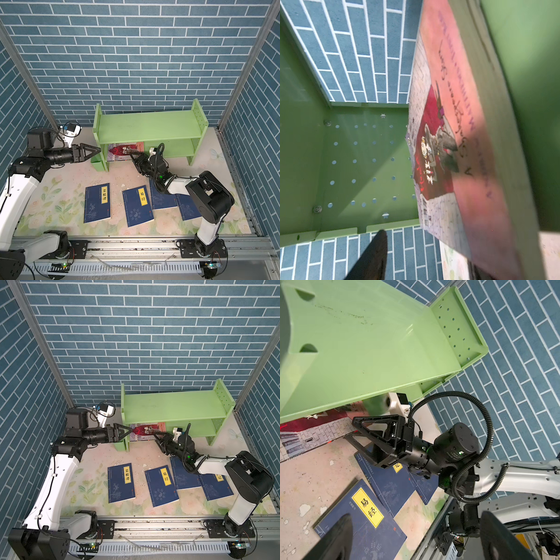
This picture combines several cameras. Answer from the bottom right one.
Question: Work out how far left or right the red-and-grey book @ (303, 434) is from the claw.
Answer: 17.0 cm to the left

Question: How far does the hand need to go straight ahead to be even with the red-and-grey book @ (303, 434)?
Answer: 17.0 cm

